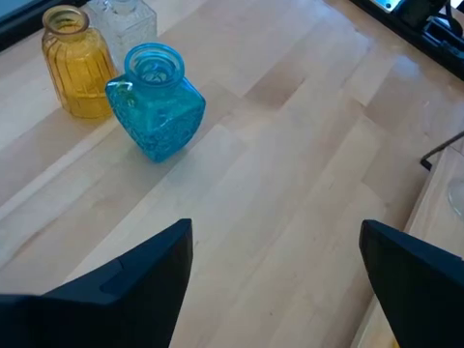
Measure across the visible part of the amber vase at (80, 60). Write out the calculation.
Real size ≈ 5.7 cm
Edge pixels: (49, 71), (108, 52)
Apparent size = √((108 - 49)² + (71 - 52)²) = 62 px
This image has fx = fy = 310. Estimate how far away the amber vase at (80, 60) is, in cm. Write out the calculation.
Depth = focal length · real size / apparent size = 310 · 5.7 / 62 = 28.5 cm
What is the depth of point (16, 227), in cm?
29.4
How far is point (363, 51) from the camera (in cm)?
50.8
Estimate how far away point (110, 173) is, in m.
0.335
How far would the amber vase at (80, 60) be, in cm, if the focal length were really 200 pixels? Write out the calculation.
Depth = focal length · real size / apparent size = 200 · 5.7 / 62 = 18.4 cm
